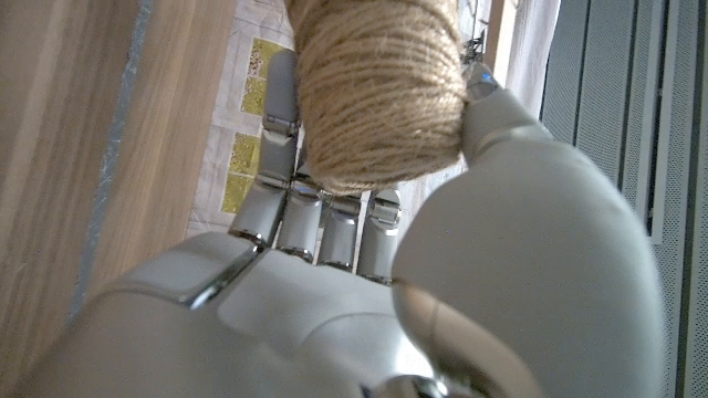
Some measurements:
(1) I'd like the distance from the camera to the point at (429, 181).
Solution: approximately 0.634 m
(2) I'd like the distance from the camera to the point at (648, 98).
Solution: approximately 1.092 m
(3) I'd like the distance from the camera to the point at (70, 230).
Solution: approximately 0.205 m
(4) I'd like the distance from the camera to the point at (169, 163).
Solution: approximately 0.352 m
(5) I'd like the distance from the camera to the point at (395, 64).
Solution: approximately 0.075 m
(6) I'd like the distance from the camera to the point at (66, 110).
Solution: approximately 0.181 m
